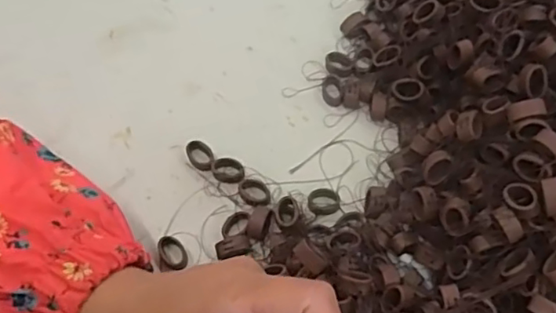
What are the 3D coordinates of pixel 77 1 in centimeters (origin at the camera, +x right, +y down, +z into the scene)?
(-14.7, -11.3, 44.7)

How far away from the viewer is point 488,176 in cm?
31.9

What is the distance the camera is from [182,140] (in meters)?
0.40

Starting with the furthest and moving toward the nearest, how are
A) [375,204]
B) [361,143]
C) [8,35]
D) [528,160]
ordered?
[8,35] → [361,143] → [375,204] → [528,160]

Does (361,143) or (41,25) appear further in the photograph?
(41,25)

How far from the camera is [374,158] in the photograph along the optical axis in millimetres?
383

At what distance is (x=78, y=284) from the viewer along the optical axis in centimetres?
27.0

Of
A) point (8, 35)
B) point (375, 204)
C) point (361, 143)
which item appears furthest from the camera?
point (8, 35)

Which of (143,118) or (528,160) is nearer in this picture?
(528,160)

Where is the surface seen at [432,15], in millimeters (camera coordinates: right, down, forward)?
(104, -94, 384)

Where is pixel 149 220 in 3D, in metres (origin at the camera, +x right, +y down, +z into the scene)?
(-0.080, 0.041, 0.368)

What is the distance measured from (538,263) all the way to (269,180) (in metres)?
0.17

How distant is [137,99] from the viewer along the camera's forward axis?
410 millimetres

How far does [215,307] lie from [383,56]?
0.23 meters

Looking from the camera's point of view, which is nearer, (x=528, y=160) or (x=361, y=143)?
(x=528, y=160)

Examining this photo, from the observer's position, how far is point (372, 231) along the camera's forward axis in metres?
0.35

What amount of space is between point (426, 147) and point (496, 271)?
0.283 feet

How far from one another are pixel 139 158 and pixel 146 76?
6.5cm

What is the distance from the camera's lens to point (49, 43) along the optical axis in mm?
433

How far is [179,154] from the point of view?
39.0cm

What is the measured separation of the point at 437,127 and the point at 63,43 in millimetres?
273

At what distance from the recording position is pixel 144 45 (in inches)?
17.08

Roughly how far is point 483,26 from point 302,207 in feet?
0.54
